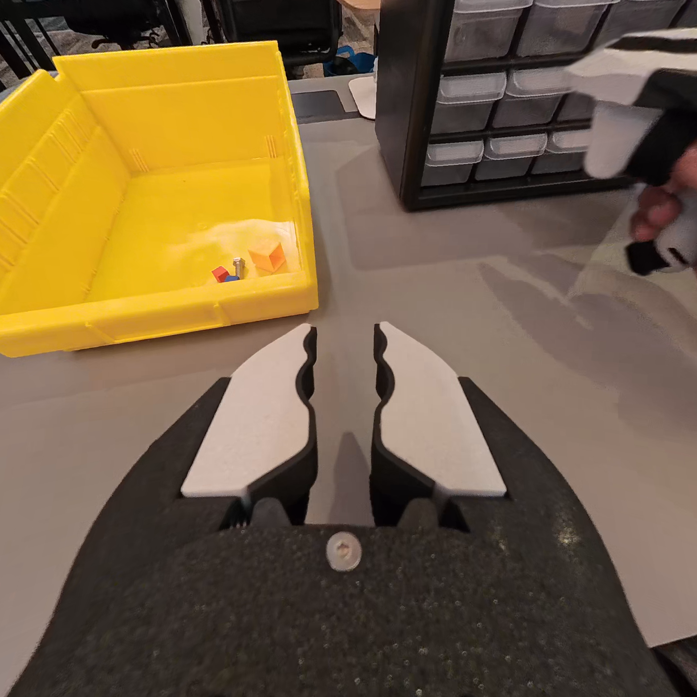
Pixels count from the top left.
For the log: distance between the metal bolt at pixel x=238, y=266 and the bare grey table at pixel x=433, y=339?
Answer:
177 mm
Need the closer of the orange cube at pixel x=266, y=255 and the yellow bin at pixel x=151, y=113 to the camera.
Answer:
the orange cube
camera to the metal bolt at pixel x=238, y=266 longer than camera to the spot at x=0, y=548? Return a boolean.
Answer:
true
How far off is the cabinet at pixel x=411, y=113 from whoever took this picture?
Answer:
238 mm
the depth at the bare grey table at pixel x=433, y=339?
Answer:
223 mm
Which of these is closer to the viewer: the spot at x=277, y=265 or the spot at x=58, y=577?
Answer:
the spot at x=58, y=577
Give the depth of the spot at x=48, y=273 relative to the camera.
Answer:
220 mm
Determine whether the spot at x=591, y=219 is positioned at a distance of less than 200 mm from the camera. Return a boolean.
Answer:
false
